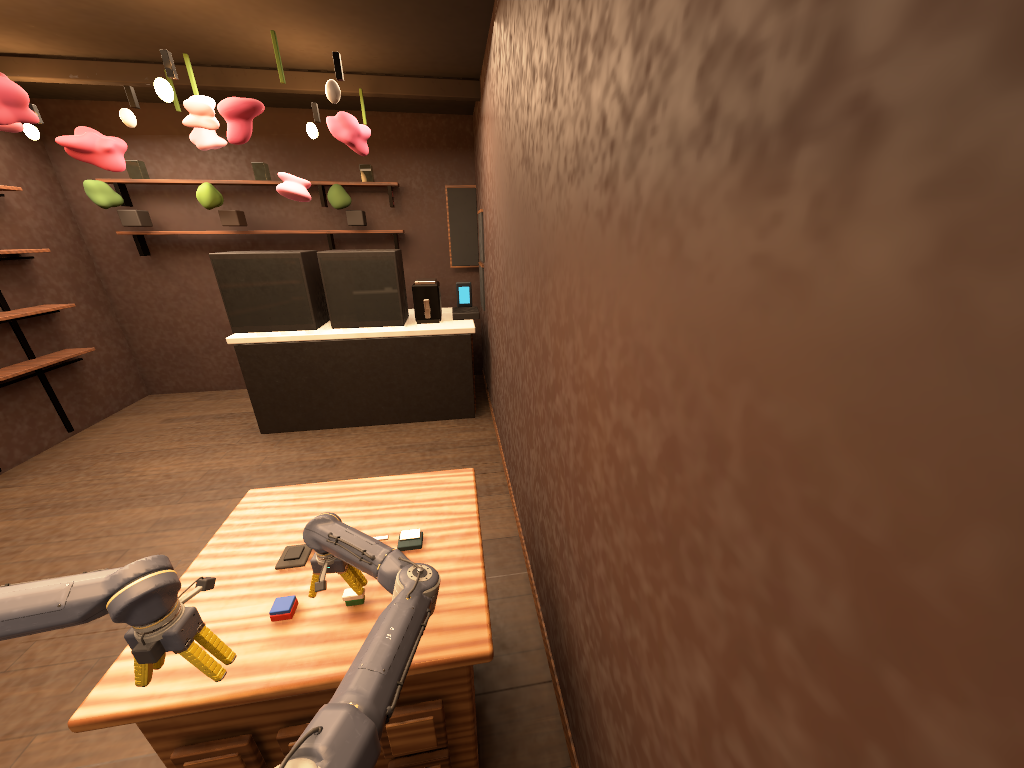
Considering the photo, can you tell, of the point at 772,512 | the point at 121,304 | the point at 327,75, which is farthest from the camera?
the point at 121,304

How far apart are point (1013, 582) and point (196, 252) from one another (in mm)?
5968

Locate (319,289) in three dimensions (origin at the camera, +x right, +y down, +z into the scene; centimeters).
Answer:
(-200.6, -98.5, 381.1)

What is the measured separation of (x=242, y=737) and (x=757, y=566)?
144.9 cm

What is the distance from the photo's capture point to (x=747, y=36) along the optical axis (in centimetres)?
41.3

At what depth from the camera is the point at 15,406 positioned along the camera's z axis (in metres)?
3.36

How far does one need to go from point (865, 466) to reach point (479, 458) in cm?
321.1

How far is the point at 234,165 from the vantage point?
13.285 ft

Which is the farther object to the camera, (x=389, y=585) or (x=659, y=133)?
(x=389, y=585)

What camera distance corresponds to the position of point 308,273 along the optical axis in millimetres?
3548

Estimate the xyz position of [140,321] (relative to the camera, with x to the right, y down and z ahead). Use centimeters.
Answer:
(-455.2, -76.6, 448.0)

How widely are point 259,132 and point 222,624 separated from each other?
4869 mm

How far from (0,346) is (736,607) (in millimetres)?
5669

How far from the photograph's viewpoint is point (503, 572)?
7.422 ft

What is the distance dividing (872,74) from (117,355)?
6.50 meters

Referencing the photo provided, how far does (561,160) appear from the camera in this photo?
3.618 feet

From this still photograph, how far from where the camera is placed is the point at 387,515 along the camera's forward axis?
153.2cm

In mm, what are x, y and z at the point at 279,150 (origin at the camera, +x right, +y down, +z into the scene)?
(-2582, -2593, 4061)

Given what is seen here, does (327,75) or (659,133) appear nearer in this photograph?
(659,133)

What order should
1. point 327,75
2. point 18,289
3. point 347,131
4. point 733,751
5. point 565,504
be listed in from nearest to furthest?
point 733,751 < point 565,504 < point 347,131 < point 327,75 < point 18,289

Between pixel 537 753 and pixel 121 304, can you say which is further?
pixel 121 304

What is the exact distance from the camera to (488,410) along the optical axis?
4332 mm

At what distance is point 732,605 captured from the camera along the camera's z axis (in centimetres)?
49.6
